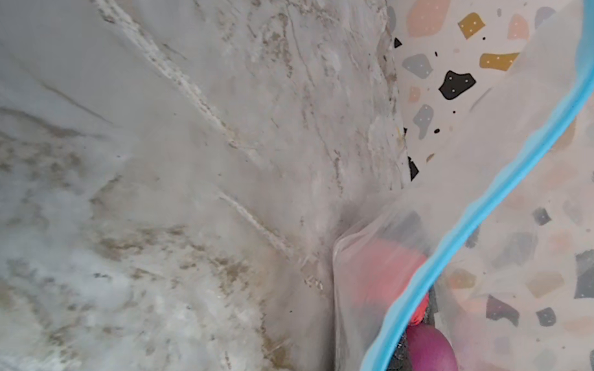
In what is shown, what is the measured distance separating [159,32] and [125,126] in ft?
0.175

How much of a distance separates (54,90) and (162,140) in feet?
0.157

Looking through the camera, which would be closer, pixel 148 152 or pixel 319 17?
pixel 148 152

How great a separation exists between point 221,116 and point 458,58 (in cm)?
37.3

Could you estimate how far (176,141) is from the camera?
235mm

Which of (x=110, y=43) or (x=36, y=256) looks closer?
(x=36, y=256)

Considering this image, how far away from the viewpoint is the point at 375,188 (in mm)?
411

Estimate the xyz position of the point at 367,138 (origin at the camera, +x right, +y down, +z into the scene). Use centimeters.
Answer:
(6.9, -3.9, 41.1)

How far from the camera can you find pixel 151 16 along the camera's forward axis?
0.237 metres

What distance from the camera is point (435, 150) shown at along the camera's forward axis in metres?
0.545

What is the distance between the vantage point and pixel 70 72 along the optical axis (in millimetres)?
199

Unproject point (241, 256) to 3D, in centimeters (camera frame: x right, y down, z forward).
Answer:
(-2.9, 3.9, 25.5)

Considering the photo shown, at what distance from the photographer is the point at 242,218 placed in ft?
0.856

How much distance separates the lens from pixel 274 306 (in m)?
0.268

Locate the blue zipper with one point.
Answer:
[429, 274]

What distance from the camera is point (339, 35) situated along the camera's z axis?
39.8 cm

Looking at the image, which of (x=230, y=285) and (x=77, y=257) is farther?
(x=230, y=285)

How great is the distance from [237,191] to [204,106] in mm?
46
